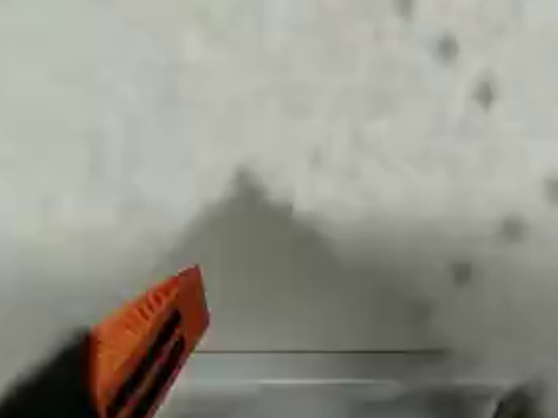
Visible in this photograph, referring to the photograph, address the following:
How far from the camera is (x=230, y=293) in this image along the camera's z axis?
361 millimetres

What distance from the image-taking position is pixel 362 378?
1.219 ft

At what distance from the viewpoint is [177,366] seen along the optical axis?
18.0cm

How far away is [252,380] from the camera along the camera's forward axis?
0.39 meters

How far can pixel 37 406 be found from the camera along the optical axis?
0.13 m

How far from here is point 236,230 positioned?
12.60 inches

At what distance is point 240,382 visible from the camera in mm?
392

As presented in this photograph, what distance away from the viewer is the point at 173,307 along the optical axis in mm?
172

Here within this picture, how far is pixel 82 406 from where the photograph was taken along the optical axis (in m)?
0.13
